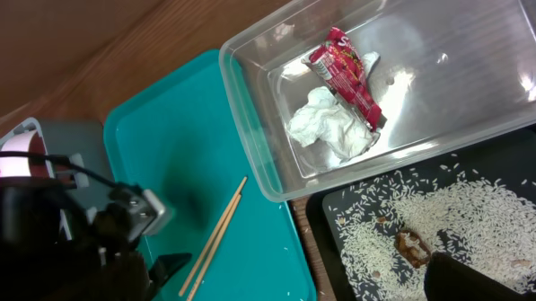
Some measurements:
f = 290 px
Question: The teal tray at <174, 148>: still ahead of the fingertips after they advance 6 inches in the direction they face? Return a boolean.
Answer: true

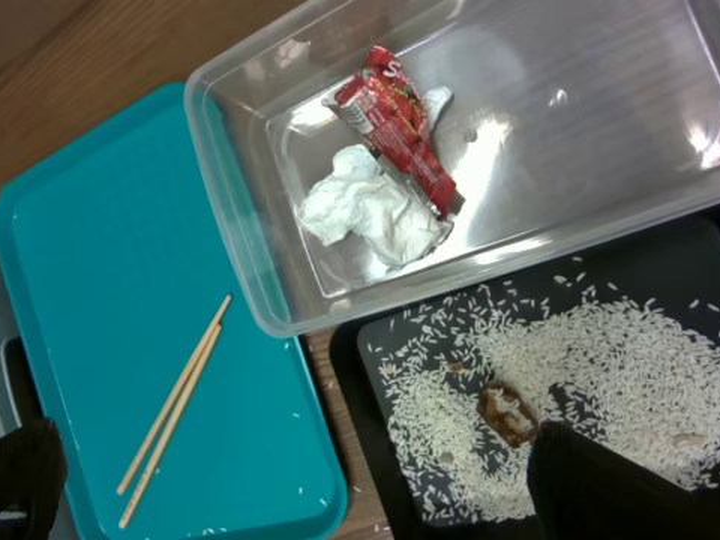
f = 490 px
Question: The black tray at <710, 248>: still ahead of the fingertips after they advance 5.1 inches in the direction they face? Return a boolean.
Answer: true

